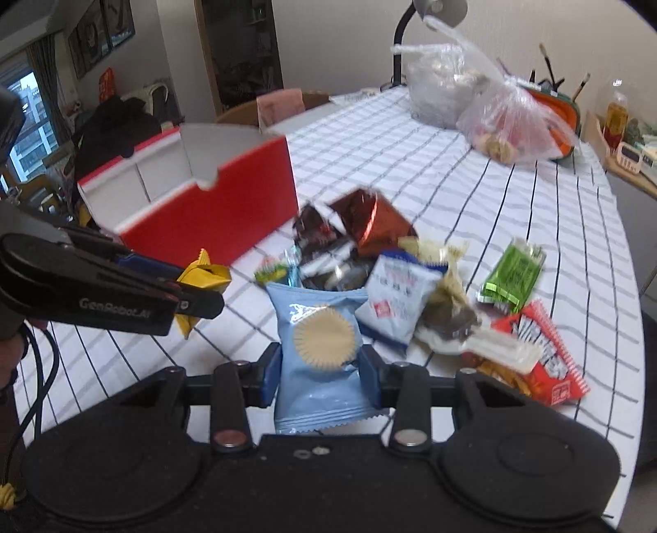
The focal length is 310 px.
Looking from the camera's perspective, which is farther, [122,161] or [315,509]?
[122,161]

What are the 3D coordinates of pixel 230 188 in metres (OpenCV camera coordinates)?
(-0.094, -0.092, 0.292)

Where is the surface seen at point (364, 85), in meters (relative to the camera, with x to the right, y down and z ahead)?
(0.162, -0.759, 1.019)

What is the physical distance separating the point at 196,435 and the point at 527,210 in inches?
18.90

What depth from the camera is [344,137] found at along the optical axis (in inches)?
23.10

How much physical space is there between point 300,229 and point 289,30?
1.245m

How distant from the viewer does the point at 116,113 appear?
4.541 ft

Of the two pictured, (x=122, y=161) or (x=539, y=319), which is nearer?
(x=539, y=319)

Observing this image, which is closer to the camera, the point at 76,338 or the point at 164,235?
the point at 164,235

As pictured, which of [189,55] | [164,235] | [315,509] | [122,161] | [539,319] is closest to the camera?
[315,509]

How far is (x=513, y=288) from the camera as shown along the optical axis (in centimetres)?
24.8

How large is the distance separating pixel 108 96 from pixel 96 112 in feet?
3.366

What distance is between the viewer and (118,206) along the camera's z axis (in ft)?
1.398

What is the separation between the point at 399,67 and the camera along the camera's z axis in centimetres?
78.7

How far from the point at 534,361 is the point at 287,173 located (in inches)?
12.31

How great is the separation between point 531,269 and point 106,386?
44.4cm

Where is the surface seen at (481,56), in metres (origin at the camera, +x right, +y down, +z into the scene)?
(0.288, -0.404, 0.389)

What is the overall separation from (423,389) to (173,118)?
228.5 centimetres

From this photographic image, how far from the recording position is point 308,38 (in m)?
0.990

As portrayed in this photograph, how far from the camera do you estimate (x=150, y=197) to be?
47.1cm

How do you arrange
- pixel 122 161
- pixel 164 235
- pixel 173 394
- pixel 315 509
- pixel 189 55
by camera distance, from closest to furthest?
pixel 315 509 → pixel 173 394 → pixel 164 235 → pixel 122 161 → pixel 189 55

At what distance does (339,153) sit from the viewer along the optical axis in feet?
1.720

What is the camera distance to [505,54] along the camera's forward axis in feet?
2.101
